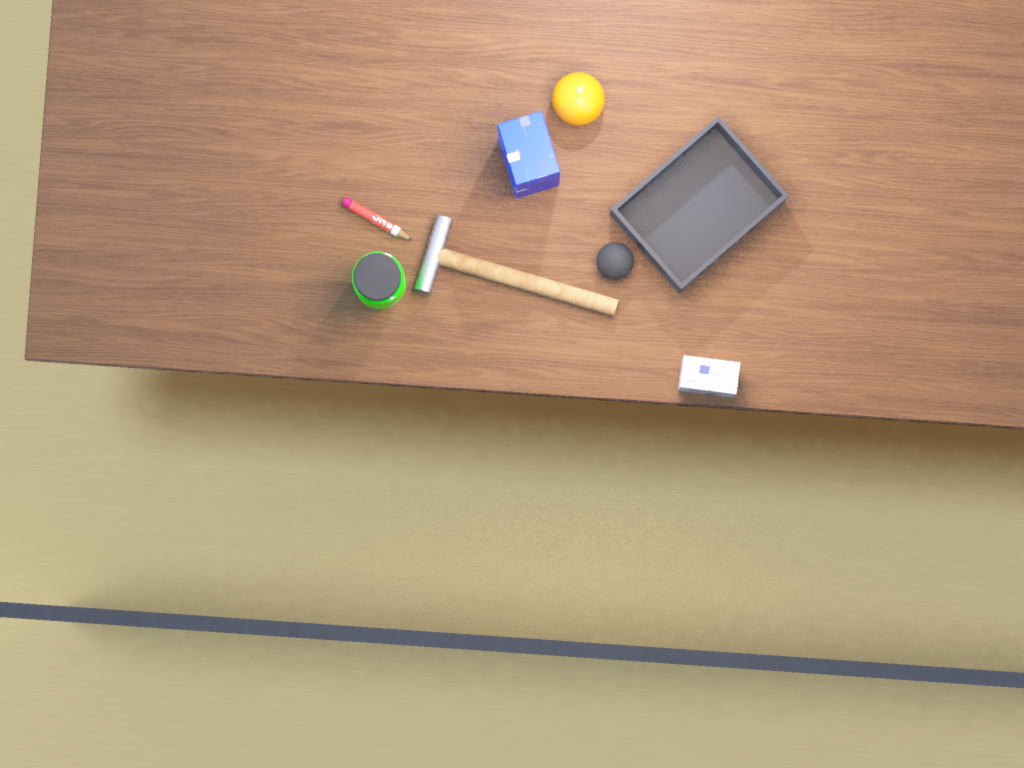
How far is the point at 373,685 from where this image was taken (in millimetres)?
6115

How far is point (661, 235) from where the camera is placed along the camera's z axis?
5.389 m

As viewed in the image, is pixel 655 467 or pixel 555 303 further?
pixel 655 467

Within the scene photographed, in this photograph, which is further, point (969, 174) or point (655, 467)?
point (655, 467)

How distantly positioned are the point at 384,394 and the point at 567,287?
0.849 metres

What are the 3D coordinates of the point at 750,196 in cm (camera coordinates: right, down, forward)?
(34.3, -26.9, 539.2)

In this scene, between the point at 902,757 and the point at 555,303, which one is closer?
the point at 555,303

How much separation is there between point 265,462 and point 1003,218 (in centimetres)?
138.8

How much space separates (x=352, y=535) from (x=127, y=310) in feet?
2.870

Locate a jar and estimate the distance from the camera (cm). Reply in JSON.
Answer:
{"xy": [378, 280], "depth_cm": 527.2}

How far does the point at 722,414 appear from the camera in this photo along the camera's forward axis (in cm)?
614.4

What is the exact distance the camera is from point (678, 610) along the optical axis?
6122 mm

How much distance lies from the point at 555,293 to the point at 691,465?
851 mm

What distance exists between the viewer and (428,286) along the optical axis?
5.362 m

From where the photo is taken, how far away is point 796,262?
212.15 inches

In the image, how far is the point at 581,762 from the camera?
20.033ft

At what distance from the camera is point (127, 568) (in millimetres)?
6129

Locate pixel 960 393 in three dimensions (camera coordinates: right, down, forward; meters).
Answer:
(0.643, 0.014, 5.375)
